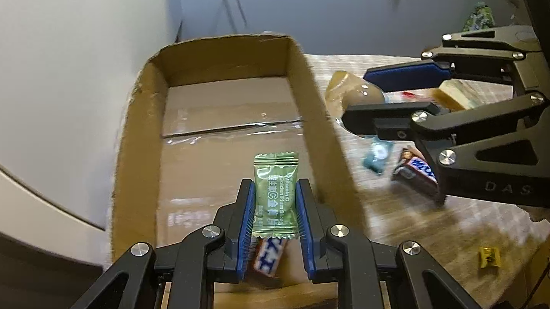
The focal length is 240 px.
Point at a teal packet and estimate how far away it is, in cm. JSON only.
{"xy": [274, 169], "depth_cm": 12.7}
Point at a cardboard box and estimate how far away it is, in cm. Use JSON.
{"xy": [201, 61], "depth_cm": 26.9}
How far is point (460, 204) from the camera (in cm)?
20.6
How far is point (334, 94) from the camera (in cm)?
14.1
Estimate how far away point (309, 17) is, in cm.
69.7
